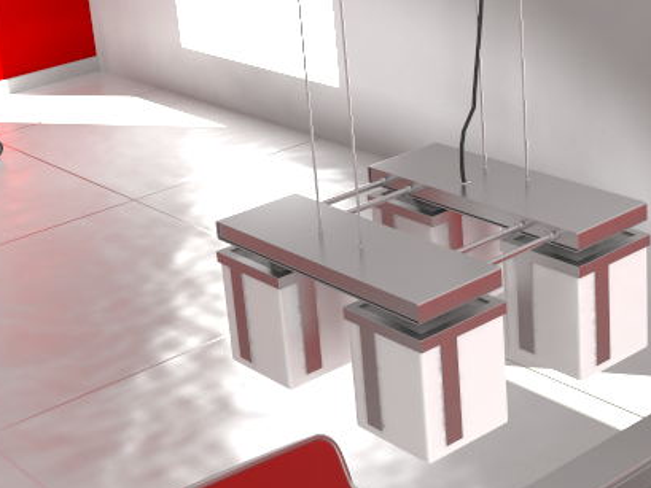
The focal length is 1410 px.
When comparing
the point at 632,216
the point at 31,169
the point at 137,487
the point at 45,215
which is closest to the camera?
the point at 632,216

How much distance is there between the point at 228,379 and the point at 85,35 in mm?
4368

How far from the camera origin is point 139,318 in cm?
534

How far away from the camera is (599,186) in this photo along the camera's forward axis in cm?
572

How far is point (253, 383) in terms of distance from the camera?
478 cm

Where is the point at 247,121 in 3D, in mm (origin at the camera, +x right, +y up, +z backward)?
(-415, 655, -7519)

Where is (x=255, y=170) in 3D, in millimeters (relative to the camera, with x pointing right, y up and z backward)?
(-335, 352, -6772)

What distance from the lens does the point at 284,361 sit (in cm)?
139

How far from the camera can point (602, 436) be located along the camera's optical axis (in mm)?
4268

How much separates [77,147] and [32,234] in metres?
1.20

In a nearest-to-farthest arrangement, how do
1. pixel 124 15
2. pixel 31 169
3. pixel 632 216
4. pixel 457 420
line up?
pixel 457 420 → pixel 632 216 → pixel 31 169 → pixel 124 15

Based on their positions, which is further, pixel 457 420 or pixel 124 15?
pixel 124 15

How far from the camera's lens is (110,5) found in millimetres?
8424

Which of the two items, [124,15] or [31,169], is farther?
[124,15]

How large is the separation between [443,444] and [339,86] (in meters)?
5.72

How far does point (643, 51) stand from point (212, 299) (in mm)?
1901

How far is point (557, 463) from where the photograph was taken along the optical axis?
4.15 meters

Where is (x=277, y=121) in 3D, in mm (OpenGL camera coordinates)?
(-251, 646, -7409)

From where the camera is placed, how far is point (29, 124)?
25.6 ft

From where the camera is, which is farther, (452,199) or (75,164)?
(75,164)

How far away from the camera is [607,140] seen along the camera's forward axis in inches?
221

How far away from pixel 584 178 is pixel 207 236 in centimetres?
161

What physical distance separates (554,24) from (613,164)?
61 cm
